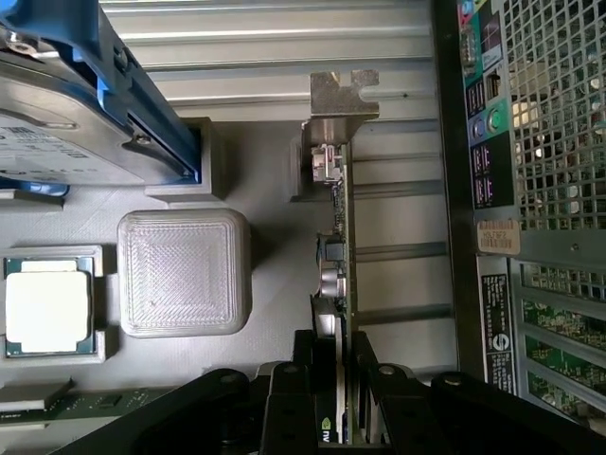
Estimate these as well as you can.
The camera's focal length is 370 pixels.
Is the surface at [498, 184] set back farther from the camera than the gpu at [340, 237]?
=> yes
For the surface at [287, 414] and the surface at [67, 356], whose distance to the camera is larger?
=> the surface at [67, 356]
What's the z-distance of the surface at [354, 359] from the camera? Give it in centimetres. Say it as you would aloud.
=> thirteen centimetres
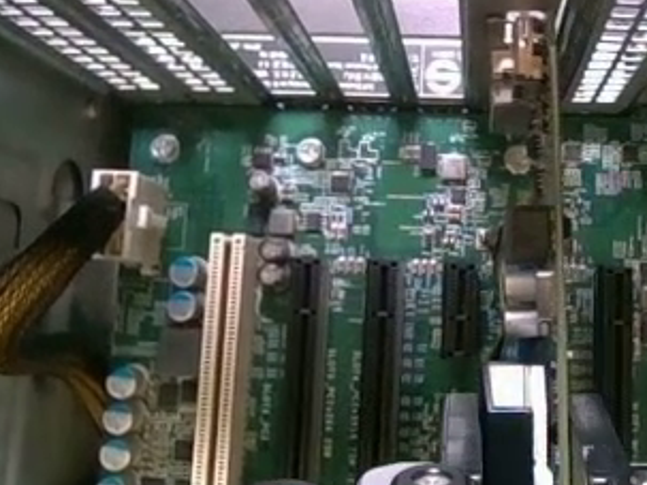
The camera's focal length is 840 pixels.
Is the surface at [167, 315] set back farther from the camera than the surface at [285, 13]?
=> yes
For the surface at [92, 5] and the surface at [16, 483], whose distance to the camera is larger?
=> the surface at [16, 483]
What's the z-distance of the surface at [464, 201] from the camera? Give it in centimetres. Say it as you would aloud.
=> twenty-three centimetres
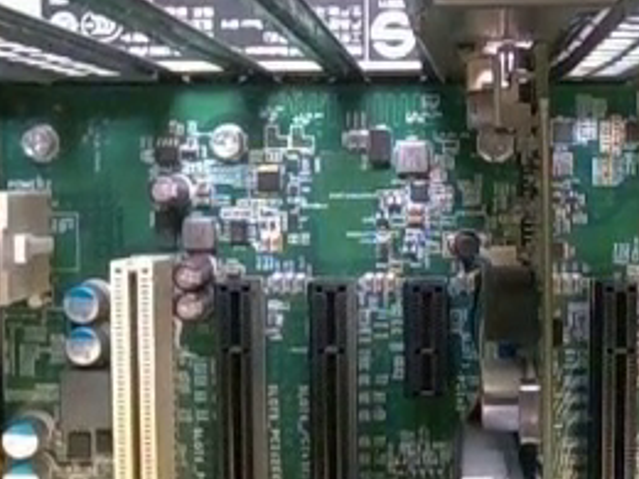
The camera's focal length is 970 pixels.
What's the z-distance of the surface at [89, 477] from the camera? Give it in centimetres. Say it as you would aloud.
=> twenty-two centimetres
